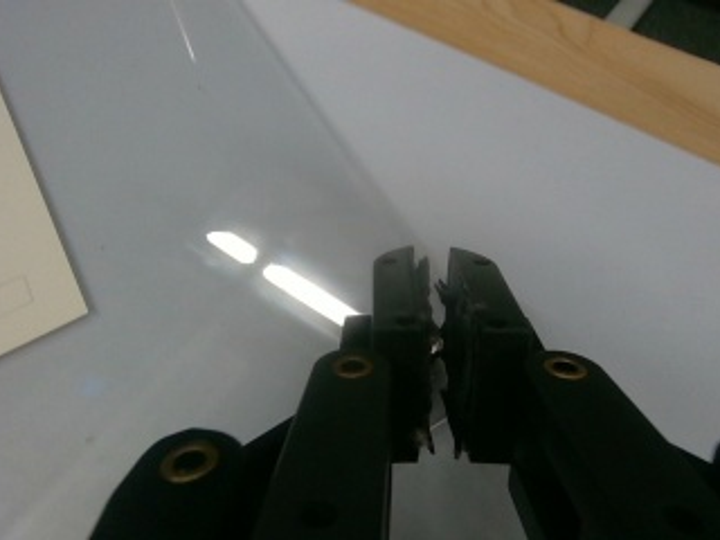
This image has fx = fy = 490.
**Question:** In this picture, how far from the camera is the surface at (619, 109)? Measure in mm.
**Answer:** 191mm.

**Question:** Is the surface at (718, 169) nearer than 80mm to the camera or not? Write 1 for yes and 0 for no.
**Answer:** 0

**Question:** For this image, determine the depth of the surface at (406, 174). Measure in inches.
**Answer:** 5.7in.

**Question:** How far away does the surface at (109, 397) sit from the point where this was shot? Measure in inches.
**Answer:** 4.5in.

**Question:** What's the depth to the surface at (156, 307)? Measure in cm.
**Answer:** 12.4cm.

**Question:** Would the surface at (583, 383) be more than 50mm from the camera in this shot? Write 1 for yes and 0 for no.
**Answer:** 1

